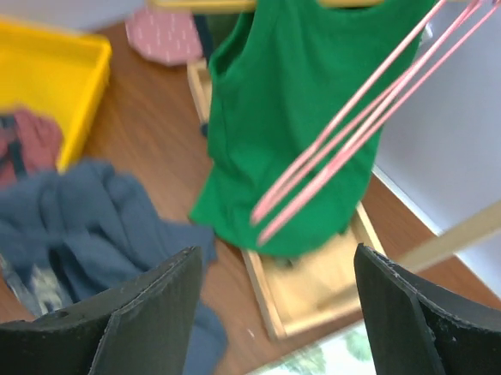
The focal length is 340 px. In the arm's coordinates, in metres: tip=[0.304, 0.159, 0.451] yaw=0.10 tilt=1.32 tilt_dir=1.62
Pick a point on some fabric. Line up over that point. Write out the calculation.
Fabric: at (294, 59)
Going straight down, the gripper lands at: (228, 335)
Offset right in the picture ≈ 0.042 m
Offset up in the picture ≈ 0.283 m
Picture right, in the arm's axes = (cos(yaw), sin(yaw)) = (cos(0.10), sin(0.10)) = (0.995, 0.100)
Picture up, in the arm's axes = (-sin(yaw), cos(yaw)) = (-0.100, 0.995)
Move = offset right × picture right + offset up × picture up = 0.042 × (0.995, 0.100) + 0.283 × (-0.100, 0.995) = (0.013, 0.286) m
Target = tip + move = (0.304, 0.159) + (0.013, 0.286) = (0.317, 0.445) m
Distance to move = √(0.013² + 0.286²) = 0.286 m
Already lined up (within 0.02 m)? 0.286 ≥ 0.02, so no
